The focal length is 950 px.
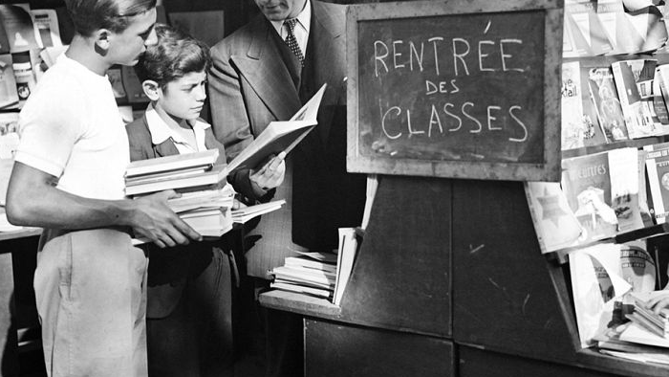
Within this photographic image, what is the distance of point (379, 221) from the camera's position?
2.79 meters

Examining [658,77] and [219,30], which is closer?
[658,77]

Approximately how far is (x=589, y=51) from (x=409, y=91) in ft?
2.06

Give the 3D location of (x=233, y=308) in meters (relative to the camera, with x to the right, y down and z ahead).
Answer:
(-0.41, 0.49, 3.89)

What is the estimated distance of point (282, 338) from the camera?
11.2ft

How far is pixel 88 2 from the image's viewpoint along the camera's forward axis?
9.30ft

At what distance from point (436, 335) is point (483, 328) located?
0.16m

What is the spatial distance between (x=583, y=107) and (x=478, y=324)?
75cm

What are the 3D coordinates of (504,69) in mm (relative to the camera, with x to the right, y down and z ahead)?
(445, -312, 2489)

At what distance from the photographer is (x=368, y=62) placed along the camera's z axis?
2.75 metres

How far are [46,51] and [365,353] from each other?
2.91 metres

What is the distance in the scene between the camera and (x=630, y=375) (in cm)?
235

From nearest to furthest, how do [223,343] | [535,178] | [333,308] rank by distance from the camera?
[535,178] < [333,308] < [223,343]

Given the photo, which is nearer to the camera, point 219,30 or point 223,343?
point 223,343

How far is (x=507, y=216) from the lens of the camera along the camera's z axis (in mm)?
2540

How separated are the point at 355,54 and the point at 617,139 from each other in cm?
89

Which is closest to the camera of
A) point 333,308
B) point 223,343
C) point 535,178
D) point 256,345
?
point 535,178

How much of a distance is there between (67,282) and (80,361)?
24 centimetres

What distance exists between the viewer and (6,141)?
487cm

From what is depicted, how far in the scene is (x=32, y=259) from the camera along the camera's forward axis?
5057mm

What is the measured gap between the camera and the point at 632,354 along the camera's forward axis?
238cm

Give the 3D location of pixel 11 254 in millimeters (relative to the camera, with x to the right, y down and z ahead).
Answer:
(-1645, 334, 4895)
